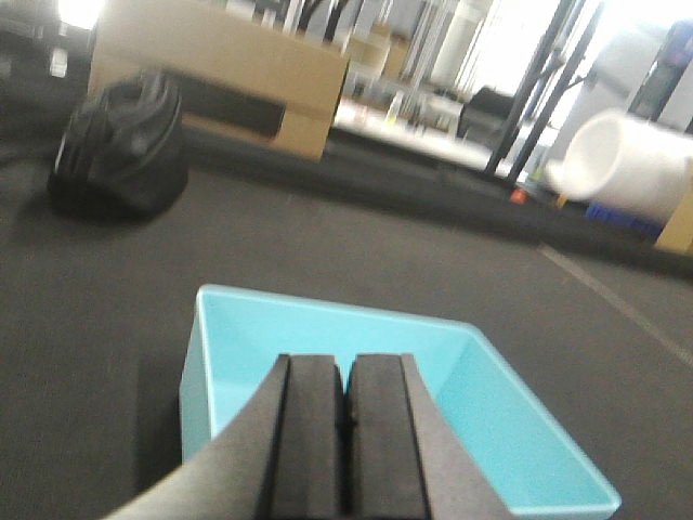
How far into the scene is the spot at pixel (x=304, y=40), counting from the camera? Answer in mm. 1060 mm
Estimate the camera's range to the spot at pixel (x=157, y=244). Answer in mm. 750 mm
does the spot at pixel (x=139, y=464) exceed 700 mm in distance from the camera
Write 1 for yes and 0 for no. 0
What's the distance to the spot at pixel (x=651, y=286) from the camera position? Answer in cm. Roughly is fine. 161 cm
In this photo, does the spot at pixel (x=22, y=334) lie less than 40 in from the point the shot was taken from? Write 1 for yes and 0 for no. 1
